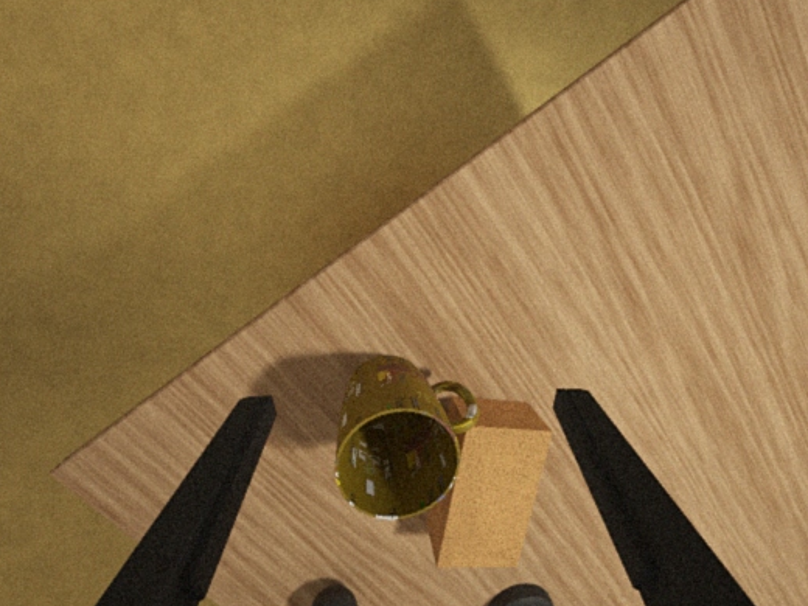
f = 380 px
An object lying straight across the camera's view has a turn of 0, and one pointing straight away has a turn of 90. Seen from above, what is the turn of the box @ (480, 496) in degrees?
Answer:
81 degrees
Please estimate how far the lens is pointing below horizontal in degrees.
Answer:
73 degrees
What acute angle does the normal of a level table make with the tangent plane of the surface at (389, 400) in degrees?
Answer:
0 degrees
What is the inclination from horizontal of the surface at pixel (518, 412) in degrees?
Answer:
90 degrees
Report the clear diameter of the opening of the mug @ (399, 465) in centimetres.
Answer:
8.9cm
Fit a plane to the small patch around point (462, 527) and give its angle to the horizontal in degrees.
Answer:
0 degrees
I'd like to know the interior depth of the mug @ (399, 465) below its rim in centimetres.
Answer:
10.6cm
